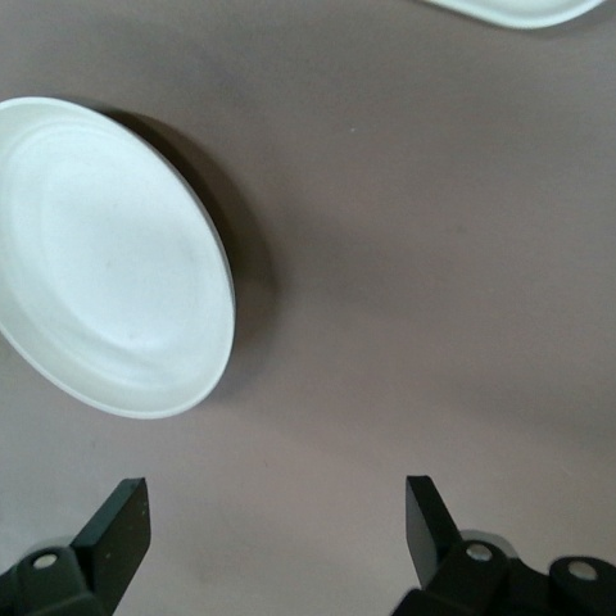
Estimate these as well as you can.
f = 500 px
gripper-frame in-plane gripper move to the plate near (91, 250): Left by 124 millimeters / up by 79 millimeters.
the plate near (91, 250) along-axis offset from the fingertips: 157 millimeters.
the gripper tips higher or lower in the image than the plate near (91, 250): Lower.
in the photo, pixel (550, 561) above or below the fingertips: Below.
